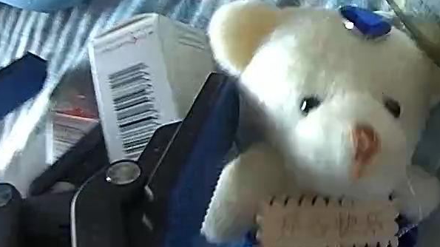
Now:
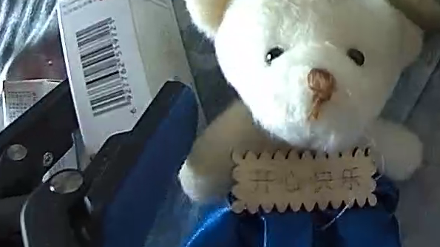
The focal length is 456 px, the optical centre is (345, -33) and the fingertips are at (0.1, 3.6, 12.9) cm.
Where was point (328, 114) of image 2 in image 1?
[370, 171]
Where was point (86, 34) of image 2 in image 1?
[118, 77]
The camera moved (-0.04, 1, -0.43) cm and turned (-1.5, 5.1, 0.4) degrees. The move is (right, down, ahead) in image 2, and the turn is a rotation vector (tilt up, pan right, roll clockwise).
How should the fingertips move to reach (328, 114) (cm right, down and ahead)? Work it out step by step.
Match in image 1: (370, 171)
Lens distortion: too large to triangulate
Estimated depth ≈ 9.8 cm
Right of the camera = (x - centre x) · depth / focal length = (328 - 345) · 9.8 / 456 = -0.4 cm
Down from the camera = (y - centre y) · depth / focal length = (114 - (-33)) · 9.8 / 456 = 3.2 cm
Offset = (right, down, depth) - fingertips = (-0.4, 3.2, 9.8) - (0.1, 3.6, 12.9) = (-0.5, -0.4, -3.1) cm
Is that point where the fingertips would close? maybe
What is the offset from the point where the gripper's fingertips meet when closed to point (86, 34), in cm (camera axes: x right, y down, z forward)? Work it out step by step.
Match in image 1: (118, 77)
Lens distortion: too large to triangulate
Estimated depth ≈ 12.0 cm
Right of the camera ≈ -7.8 cm
Down from the camera ≈ 2.0 cm
Offset = (right, down, depth) - fingertips = (-7.8, 2.0, 12.0) - (0.1, 3.6, 12.9) = (-7.9, -1.6, -0.9) cm
Is that point where the fingertips would close? no
